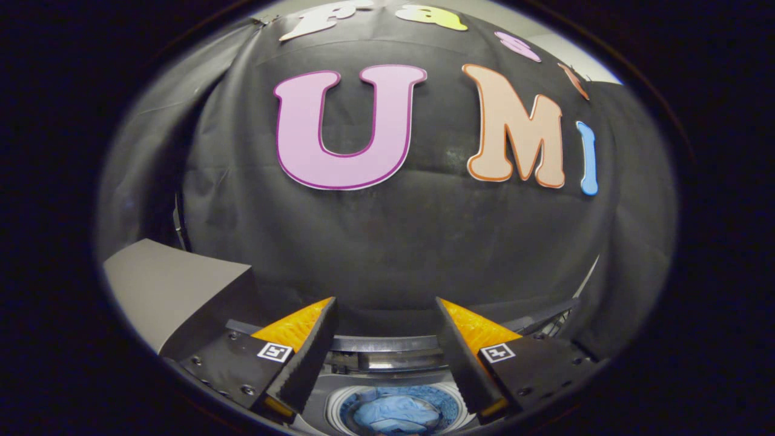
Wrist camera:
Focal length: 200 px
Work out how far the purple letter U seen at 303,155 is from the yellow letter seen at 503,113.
39.8 cm

